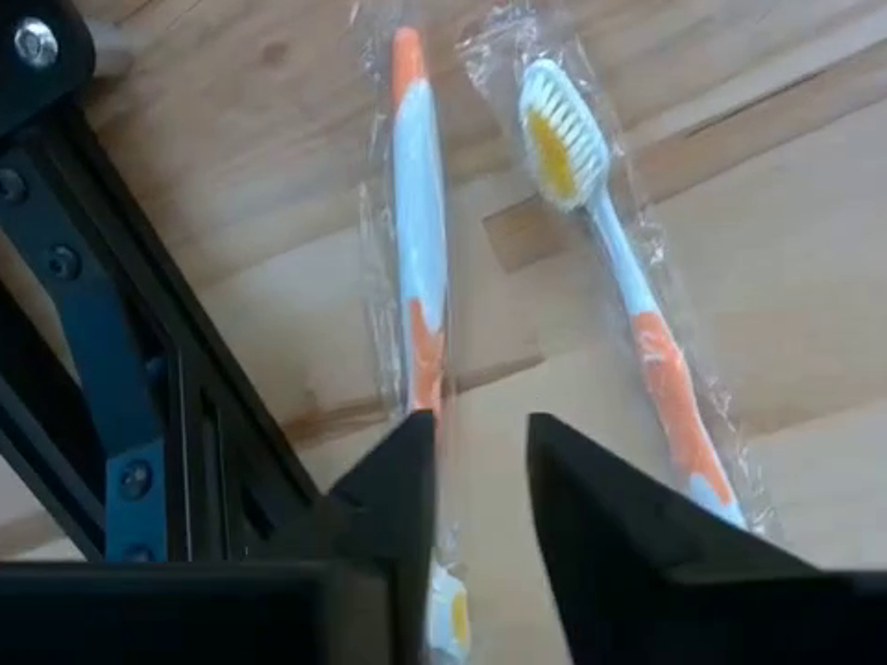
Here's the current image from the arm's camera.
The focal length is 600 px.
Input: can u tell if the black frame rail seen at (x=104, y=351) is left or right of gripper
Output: The answer is left.
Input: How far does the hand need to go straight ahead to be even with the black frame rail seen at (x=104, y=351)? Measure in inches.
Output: About 1.5 in along the axis.
